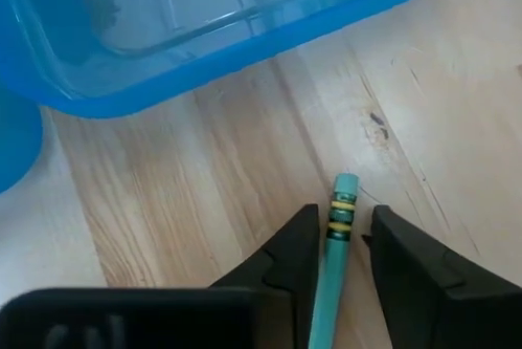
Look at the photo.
Question: Is the teal pencil located at (x=336, y=255) within a radius of 40 mm around the gripper fingertips?
Answer: Yes

